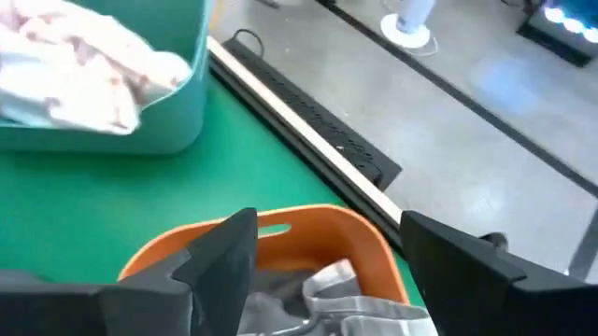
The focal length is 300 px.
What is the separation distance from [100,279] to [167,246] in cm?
12.6

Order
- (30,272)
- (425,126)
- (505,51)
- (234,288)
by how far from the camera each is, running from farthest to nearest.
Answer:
(505,51)
(425,126)
(30,272)
(234,288)

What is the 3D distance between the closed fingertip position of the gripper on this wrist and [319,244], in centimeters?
17.5

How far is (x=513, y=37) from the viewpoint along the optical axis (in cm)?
195.4

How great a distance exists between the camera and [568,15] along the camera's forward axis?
5.964ft

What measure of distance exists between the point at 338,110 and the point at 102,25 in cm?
128.3

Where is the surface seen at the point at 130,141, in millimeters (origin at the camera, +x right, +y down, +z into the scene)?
(-183, -30, 319)

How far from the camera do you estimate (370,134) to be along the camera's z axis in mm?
1449

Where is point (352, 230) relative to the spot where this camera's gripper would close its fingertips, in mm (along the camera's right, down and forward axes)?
(30, 30, 135)

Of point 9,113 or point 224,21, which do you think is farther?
point 224,21

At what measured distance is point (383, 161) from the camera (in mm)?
720

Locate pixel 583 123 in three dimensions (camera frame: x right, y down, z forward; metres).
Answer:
(1.548, -0.255, 1.649)

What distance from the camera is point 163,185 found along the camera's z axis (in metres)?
0.35

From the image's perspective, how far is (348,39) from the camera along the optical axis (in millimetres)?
1755

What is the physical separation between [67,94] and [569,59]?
2619 millimetres

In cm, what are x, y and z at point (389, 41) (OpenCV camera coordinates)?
(51.3, -76.2, 178.5)

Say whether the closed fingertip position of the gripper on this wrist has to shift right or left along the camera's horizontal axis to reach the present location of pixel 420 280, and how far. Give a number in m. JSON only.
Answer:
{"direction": "right", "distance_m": 0.026}

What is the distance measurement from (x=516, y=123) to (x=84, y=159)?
188.2 cm

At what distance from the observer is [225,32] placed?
5.437 feet

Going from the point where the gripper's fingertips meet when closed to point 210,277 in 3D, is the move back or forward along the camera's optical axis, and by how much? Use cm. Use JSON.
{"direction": "back", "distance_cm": 4.4}

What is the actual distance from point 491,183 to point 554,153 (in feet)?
1.48

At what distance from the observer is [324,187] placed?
0.37 metres

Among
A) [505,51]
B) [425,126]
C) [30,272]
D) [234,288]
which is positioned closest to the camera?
[234,288]

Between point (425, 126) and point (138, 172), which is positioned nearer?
point (138, 172)

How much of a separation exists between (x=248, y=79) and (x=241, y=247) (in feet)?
1.20

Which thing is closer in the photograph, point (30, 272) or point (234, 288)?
point (234, 288)

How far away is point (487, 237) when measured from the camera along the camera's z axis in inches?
13.40
